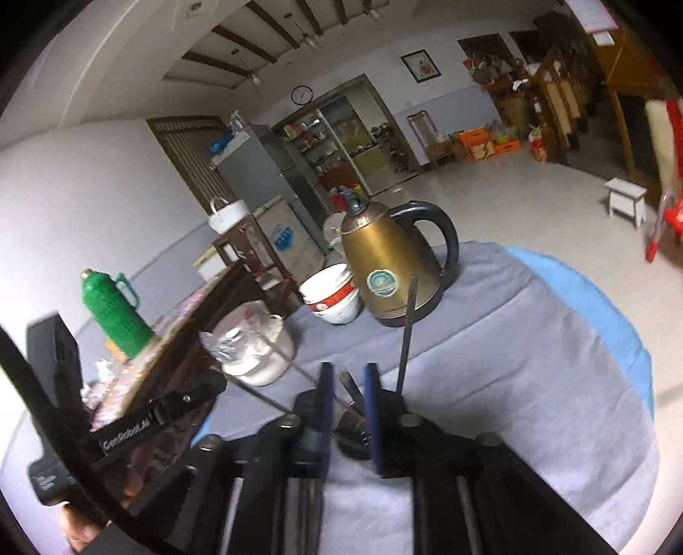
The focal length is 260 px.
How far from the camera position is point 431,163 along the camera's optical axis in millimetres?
3827

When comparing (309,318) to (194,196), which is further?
(194,196)

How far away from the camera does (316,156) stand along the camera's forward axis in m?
4.148

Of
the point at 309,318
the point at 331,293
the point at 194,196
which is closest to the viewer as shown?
the point at 331,293

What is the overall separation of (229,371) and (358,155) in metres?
4.787

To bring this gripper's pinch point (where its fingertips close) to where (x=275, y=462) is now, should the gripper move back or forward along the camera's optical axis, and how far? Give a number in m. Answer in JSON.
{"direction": "back", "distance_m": 0.068}

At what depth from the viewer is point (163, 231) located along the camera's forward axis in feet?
5.670

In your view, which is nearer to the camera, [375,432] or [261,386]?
[375,432]

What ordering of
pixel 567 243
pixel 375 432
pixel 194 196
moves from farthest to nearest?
pixel 194 196 > pixel 567 243 > pixel 375 432

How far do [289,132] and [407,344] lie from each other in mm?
4851

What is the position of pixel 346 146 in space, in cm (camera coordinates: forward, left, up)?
(426.0, -0.8, 286.7)

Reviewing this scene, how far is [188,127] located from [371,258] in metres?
3.430

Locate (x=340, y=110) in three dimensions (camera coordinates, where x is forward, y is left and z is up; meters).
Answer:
(3.808, 0.107, 3.412)

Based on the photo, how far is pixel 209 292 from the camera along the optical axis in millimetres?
773

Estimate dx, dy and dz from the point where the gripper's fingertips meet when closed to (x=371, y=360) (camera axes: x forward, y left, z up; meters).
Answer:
(0.329, -0.045, -0.070)

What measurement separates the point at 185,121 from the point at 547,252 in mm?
3914

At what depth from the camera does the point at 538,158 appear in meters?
2.089

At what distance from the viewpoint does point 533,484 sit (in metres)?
0.043

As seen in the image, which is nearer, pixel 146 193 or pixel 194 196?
pixel 146 193

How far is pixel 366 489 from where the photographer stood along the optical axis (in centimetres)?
26.8

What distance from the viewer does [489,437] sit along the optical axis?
0.067m

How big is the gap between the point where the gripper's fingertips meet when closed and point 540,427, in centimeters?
25.6

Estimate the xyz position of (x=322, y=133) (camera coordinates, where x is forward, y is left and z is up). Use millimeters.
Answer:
(3945, 421, 2950)

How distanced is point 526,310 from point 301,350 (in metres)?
0.482

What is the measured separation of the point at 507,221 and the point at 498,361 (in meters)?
1.774

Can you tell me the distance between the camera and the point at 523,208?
1.622 metres

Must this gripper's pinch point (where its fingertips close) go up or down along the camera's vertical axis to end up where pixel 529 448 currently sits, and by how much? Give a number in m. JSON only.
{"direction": "down", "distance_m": 0.124}
